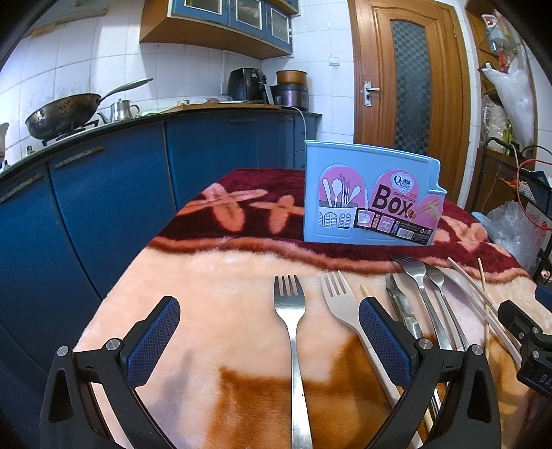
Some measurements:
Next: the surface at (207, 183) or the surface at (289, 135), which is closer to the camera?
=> surface at (207, 183)
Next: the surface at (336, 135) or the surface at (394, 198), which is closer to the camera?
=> surface at (394, 198)
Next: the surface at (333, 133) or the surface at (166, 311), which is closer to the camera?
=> surface at (166, 311)
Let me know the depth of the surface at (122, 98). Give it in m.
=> 0.694
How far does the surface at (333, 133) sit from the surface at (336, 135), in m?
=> 0.029
